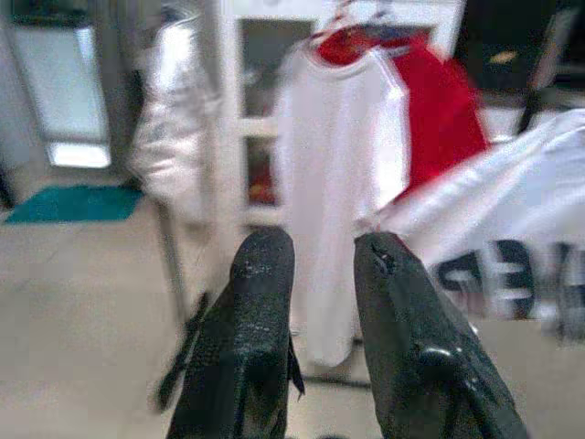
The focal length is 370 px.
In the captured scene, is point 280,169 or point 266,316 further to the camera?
point 280,169

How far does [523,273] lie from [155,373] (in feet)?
2.638

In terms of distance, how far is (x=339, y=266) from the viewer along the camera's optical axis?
707 millimetres

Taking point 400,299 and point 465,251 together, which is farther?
point 465,251

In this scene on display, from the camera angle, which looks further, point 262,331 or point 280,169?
point 280,169

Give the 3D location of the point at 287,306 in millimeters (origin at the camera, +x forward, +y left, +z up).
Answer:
(70, 1, -16)

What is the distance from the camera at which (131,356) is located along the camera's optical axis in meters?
0.898

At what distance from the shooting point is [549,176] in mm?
343

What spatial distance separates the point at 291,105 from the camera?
2.276ft

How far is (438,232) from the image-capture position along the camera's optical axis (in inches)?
15.61

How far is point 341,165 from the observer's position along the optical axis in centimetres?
63.3

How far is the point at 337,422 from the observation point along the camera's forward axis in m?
0.823

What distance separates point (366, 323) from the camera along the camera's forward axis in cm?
8.2

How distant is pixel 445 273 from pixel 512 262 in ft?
0.214

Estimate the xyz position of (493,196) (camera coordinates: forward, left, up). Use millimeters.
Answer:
(359, -196, 25)

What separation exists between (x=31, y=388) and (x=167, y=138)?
707 millimetres

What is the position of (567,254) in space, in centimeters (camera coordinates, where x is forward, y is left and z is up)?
(35.7, -26.8, -3.2)

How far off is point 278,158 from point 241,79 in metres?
0.504

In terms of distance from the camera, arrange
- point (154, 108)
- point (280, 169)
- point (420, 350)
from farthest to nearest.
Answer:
point (280, 169) > point (154, 108) > point (420, 350)

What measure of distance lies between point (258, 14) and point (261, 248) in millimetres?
1095

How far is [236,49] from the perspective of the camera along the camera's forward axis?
1.061 meters

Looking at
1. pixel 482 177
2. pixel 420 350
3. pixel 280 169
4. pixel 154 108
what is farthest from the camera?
pixel 280 169

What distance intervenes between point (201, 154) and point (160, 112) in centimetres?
8.3
